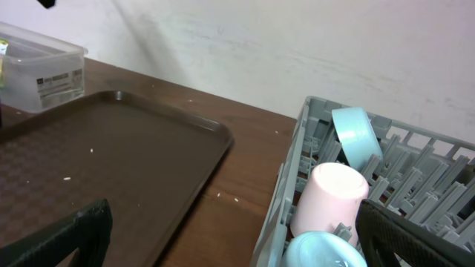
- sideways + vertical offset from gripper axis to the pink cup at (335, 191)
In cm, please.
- Right: 9.7 centimeters, then down: 7.8 centimeters
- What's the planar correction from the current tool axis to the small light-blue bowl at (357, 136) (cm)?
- Right: 18.4 centimeters, then down: 8.7 centimeters
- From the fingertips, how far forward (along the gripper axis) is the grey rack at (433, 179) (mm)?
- 230 millimeters
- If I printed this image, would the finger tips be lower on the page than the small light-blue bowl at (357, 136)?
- Yes
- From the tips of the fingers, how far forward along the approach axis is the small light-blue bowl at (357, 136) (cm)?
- 25.9 centimeters
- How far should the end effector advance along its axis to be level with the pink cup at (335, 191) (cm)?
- 11.6 centimeters
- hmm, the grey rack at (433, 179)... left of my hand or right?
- Right
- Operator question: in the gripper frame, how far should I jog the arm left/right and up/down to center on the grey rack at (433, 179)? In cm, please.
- Right: 29.8 centimeters, then down: 14.3 centimeters
